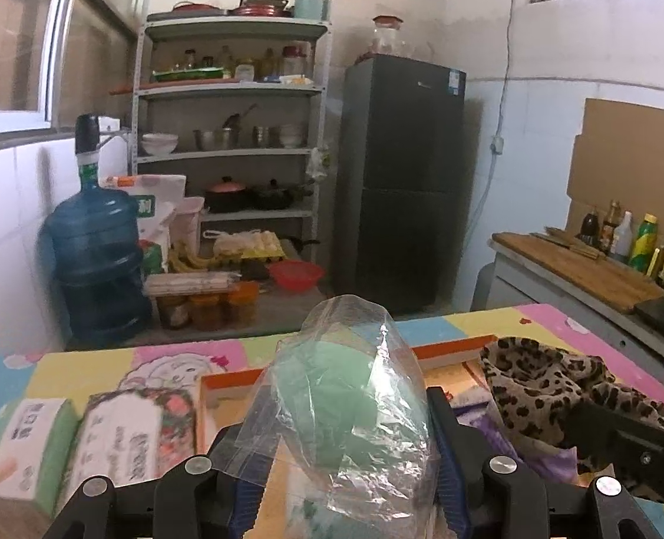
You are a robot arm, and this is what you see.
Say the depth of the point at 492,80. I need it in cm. The z-distance from the camera to the point at 492,80 is 175.1 cm.
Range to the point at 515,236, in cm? The z-distance from the camera to the point at 515,236 is 118.2 cm.
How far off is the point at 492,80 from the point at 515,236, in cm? Straight-line distance, the point at 515,236 to the point at 492,80: 116.6 cm.
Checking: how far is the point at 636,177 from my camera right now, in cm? The camera is separated from the point at 636,177 by 100.8 cm.
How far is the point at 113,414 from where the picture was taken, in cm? The z-distance from the camera to the point at 113,414 is 19.1 cm.
